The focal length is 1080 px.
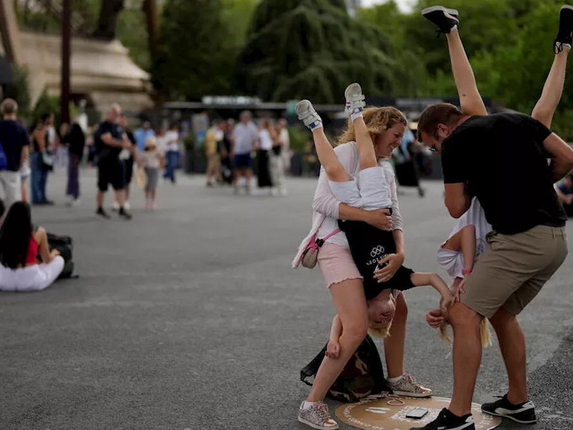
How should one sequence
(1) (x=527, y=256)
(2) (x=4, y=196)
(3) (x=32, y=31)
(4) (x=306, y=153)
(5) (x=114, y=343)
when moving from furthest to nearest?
(3) (x=32, y=31)
(4) (x=306, y=153)
(2) (x=4, y=196)
(5) (x=114, y=343)
(1) (x=527, y=256)

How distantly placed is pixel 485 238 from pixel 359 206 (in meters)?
0.63

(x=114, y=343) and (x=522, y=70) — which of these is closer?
(x=114, y=343)

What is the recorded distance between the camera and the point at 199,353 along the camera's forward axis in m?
7.08

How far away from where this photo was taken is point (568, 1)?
34207 mm

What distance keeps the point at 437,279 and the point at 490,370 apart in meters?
1.74

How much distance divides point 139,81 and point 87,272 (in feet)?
168

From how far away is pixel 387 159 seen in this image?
5737mm

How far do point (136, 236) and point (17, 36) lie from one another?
37035 millimetres

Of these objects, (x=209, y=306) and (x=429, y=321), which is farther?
(x=209, y=306)

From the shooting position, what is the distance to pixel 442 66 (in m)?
75.7

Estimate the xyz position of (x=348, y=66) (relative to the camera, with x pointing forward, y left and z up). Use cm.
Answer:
(5454, -314, 749)

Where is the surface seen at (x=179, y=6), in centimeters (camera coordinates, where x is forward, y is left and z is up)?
(6478, 645, 1258)

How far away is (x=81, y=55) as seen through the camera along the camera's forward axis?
57598 mm

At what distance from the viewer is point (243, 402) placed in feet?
19.1

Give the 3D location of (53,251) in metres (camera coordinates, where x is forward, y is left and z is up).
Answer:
(10.22, 2.23, -0.35)

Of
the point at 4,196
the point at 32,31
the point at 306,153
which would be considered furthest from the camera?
the point at 32,31

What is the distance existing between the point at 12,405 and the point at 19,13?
66.1 meters

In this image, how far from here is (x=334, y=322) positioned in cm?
550

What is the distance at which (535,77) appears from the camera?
1673 inches

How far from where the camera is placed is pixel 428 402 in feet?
19.3

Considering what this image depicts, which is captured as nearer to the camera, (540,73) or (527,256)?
(527,256)

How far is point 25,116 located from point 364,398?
38.0 meters
